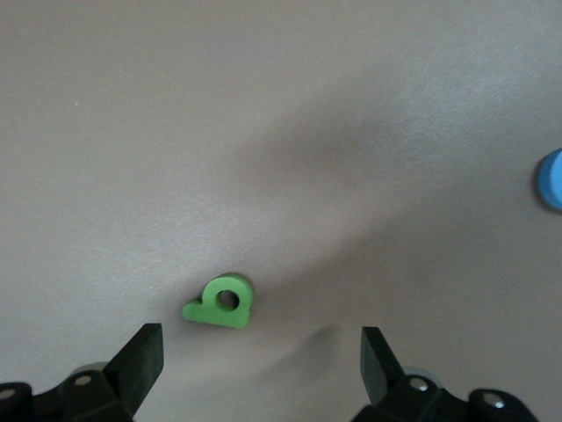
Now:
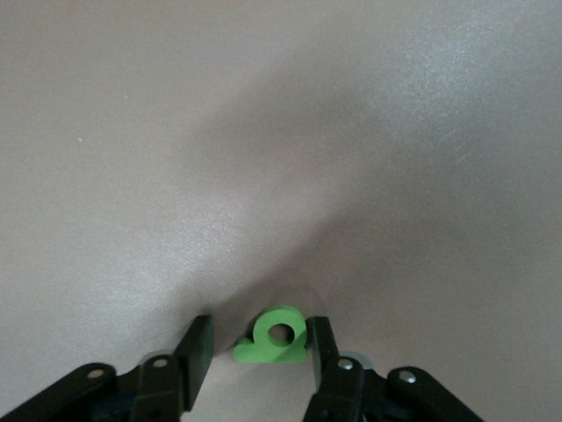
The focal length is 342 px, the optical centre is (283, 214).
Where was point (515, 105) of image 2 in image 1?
[470, 122]
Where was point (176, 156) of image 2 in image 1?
[158, 127]
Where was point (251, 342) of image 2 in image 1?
[199, 303]
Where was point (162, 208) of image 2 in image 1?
[139, 172]
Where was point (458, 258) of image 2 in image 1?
[400, 255]
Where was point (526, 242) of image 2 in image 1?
[465, 250]
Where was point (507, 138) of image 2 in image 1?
[459, 152]
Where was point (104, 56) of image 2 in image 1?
[108, 31]
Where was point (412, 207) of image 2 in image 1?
[363, 203]
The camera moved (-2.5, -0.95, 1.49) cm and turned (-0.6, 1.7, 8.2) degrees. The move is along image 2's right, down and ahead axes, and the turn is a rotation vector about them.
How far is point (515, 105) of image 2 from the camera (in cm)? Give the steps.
Match in image 1: (470, 122)
Lens distortion: small
Without the rotation = (470, 122) rotated by (0.6, -1.7, -8.2) degrees = (443, 95)
Parallax in x = 443 - 515 = -72 px
Pixels from centre = 443 - 283 = 160 px
Depth = (focal length * move right - pixels from centre * move ahead) / parallax = (342 * (-2.5) - 160 * 1.49) / (-72) = (-855 - 238.4) / (-72) = -1093.4 / (-72) = 15.2 cm
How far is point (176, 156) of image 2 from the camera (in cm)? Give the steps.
Match in image 1: (158, 127)
Lens distortion: small
Without the rotation = (158, 127) rotated by (0.6, -1.7, -8.2) degrees = (134, 142)
Parallax in x = 134 - 176 = -42 px
Pixels from centre = 134 - 283 = -149 px
Depth = (focal length * move right - pixels from centre * move ahead) / parallax = (342 * (-2.5) - (-149) * 1.49) / (-42) = (-855 - (-222.01)) / (-42) = -632.99 / (-42) = 15.1 cm
